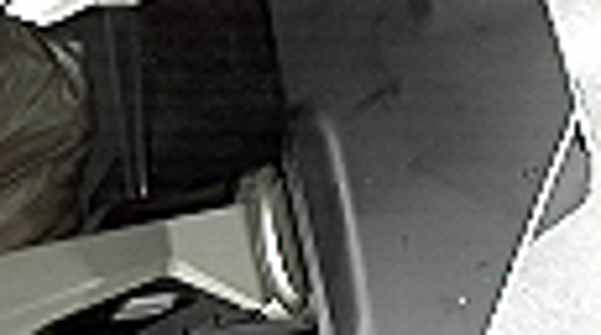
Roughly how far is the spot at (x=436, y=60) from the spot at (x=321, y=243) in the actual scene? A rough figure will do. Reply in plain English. Just about 18 centimetres.
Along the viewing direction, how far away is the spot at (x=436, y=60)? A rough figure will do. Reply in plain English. That's 39 centimetres.
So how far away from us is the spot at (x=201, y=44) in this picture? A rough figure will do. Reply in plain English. It's 47 centimetres away.
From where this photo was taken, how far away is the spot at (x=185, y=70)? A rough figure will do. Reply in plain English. Around 47 centimetres.
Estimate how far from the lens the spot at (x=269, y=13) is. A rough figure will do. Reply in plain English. I'd say 44 centimetres.
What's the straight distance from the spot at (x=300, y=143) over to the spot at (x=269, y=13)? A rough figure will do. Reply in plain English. It comes to 13 centimetres.
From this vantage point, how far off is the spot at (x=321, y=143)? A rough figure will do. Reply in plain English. It's 41 centimetres away.
